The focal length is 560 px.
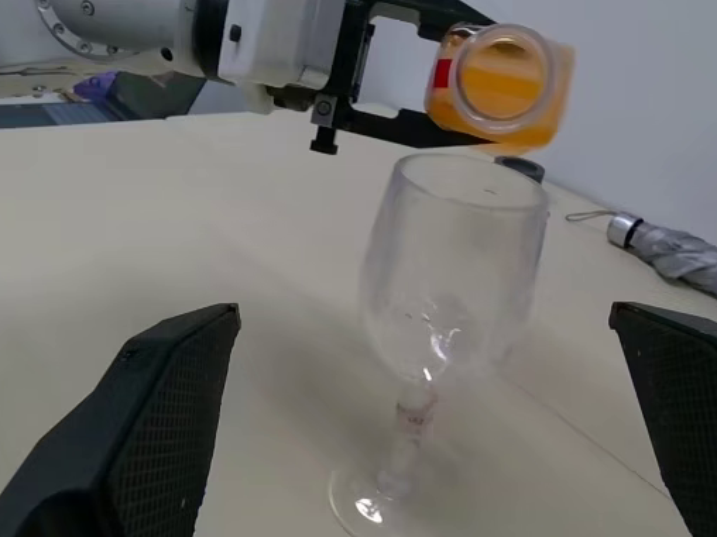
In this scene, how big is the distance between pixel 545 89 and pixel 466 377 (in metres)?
0.115

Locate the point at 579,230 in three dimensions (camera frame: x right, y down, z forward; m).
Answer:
(0.254, -0.044, 0.633)

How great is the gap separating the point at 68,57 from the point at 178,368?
22.1cm

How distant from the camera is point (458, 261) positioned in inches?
7.71

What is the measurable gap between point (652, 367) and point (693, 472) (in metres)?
0.018

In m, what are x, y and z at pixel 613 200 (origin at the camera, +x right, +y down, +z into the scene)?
(0.326, -0.087, 0.702)

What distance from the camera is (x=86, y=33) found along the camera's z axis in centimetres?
23.7

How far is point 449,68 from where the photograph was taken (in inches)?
8.44

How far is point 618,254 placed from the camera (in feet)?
1.948

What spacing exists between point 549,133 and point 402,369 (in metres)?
0.111

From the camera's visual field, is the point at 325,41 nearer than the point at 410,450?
Yes

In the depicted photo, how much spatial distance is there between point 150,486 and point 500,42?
0.193m

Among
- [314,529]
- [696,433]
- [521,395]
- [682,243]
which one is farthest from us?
[682,243]

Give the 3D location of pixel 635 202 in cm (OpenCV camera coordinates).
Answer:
(34.6, -8.3, 68.2)

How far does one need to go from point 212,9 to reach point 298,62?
5.5cm

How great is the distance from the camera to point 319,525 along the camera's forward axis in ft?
0.876

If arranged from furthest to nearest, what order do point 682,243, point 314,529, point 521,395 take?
1. point 682,243
2. point 521,395
3. point 314,529

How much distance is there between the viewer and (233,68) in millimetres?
203

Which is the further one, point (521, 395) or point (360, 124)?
point (521, 395)

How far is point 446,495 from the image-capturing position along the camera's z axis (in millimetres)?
292

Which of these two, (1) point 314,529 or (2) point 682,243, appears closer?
(1) point 314,529

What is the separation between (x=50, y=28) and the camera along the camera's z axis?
0.236 m

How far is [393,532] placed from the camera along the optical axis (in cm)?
26.9
